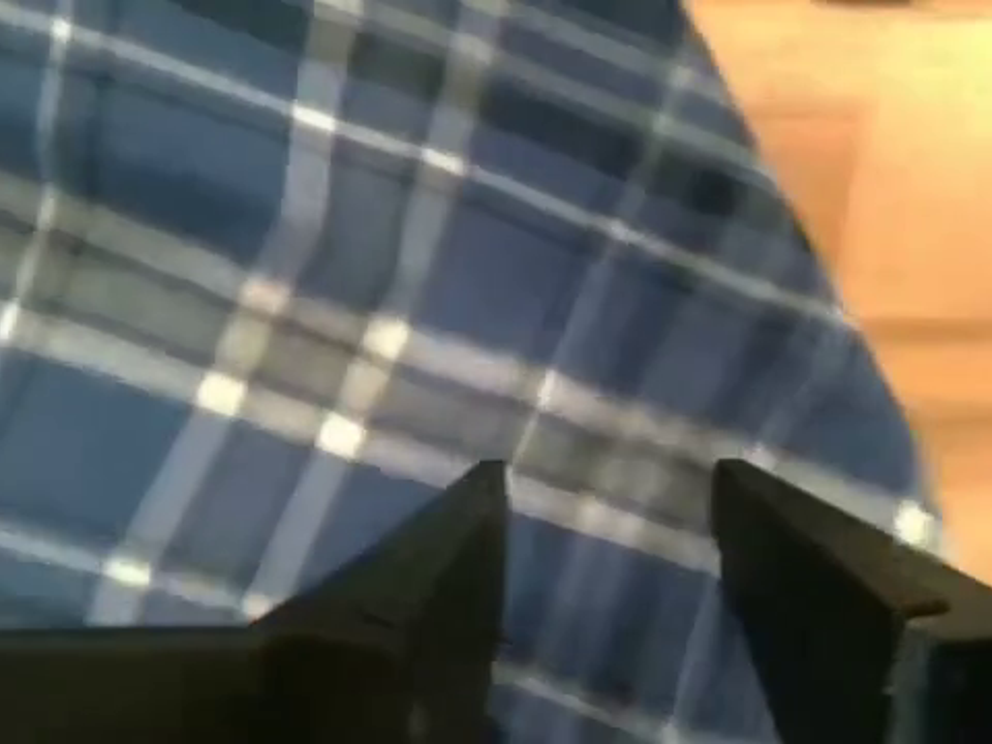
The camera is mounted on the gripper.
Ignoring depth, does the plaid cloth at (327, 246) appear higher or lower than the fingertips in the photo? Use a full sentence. The plaid cloth at (327, 246) is higher in the photo.
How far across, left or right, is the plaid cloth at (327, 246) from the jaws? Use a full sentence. The left/right displacement of the plaid cloth at (327, 246) relative to the tool tip is 0.047 m to the left.
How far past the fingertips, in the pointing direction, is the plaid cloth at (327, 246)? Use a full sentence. Along where the gripper points, the separation between its tips and the plaid cloth at (327, 246) is 0.011 m.
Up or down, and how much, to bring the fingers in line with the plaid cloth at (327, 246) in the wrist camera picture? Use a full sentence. Relative to where the jaws point in the wrist view, the plaid cloth at (327, 246) is 0.037 m up.
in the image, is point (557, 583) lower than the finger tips Yes.
